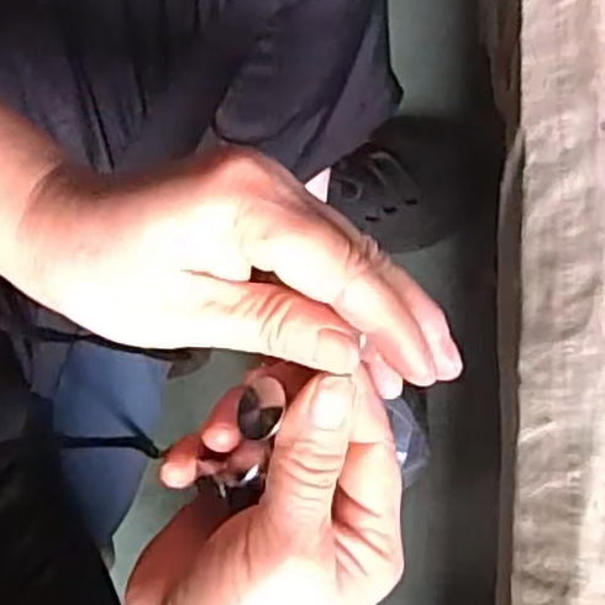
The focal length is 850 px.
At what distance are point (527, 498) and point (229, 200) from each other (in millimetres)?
227

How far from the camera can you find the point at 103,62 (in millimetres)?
405

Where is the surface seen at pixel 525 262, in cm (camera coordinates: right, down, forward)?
(10.6, -2.0, 39.7)

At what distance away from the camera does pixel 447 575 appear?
2.235 ft

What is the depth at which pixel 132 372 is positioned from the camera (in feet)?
1.768

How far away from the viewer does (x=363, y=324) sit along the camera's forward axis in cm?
24.5

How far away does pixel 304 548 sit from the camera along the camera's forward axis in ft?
0.810

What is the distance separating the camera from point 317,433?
0.254 meters

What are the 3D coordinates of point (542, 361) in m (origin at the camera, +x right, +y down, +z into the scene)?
(0.110, 0.026, 0.381)

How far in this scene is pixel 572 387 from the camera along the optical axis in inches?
14.58

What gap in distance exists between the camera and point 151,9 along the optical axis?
39.4 cm

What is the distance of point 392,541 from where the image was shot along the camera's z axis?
27.3 centimetres

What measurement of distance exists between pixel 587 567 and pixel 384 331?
0.180m

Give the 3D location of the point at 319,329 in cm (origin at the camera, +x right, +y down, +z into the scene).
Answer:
(0.5, 0.7, 24.9)
